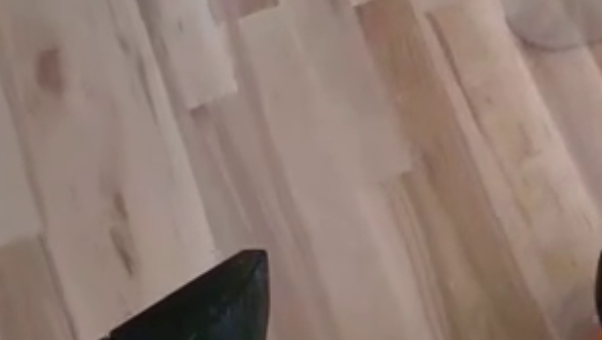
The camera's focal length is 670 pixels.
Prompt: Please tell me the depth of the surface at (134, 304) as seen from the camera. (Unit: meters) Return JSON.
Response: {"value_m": 0.398}

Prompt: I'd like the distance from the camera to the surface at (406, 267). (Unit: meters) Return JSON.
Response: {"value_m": 0.389}

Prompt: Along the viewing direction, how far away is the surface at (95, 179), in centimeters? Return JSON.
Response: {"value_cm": 42.1}

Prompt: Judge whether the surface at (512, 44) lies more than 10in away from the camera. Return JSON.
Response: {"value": true}

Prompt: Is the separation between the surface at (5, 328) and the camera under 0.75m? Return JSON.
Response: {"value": true}

